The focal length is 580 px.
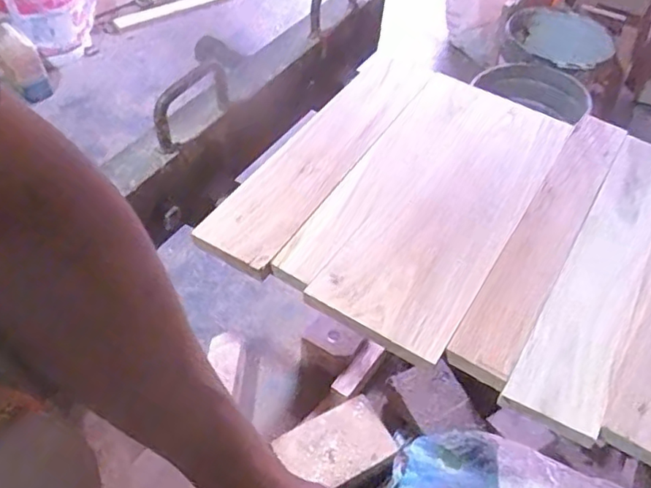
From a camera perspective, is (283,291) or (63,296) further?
(283,291)

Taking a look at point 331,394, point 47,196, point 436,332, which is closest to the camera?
point 47,196

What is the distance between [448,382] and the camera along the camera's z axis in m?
1.218

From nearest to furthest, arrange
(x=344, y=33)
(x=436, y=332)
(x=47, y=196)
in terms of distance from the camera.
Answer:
(x=47, y=196) < (x=436, y=332) < (x=344, y=33)

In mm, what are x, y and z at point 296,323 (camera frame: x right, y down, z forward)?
(-67, 186, 1348)

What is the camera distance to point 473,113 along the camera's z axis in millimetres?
851

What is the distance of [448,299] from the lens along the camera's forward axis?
1.991 ft

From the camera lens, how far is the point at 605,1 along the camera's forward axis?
5.812ft

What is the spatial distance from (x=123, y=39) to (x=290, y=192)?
1.820 meters

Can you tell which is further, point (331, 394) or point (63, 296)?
point (331, 394)

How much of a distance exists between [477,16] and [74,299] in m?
2.309

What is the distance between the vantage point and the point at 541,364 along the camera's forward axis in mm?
555

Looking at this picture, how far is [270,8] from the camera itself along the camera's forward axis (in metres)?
2.733

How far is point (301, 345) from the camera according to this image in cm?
131.3

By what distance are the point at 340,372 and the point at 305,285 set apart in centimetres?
69.9

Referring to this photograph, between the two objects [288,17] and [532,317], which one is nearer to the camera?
[532,317]

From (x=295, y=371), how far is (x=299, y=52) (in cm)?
71.9

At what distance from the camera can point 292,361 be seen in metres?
1.318

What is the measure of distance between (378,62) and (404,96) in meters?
0.107

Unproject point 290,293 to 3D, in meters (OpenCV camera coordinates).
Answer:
(-0.083, 0.118, 1.383)

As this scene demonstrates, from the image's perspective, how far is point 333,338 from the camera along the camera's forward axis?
50.74 inches

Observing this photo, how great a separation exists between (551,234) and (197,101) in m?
0.462

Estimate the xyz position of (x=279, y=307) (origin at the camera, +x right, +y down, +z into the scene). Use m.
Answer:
(-0.110, 0.151, 1.388)
